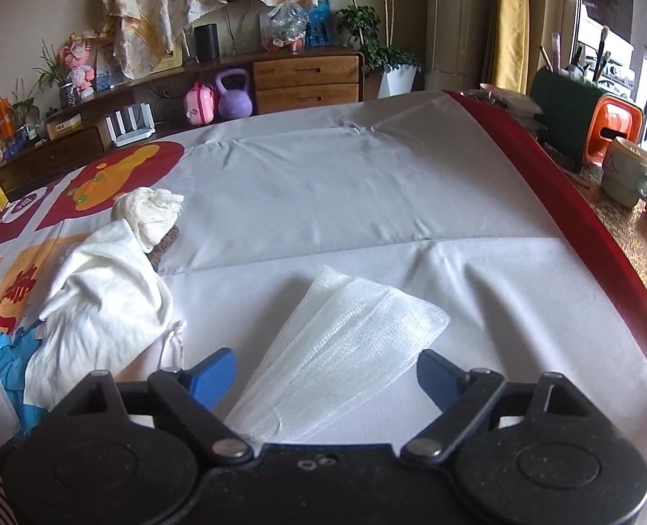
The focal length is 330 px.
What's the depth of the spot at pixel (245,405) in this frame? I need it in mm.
165
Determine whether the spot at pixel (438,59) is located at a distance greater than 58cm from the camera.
Yes.
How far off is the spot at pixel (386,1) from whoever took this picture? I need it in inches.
50.6
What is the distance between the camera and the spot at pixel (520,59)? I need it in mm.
1141
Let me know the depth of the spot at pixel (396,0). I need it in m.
1.300
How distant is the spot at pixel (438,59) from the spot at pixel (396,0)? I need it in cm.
40.4
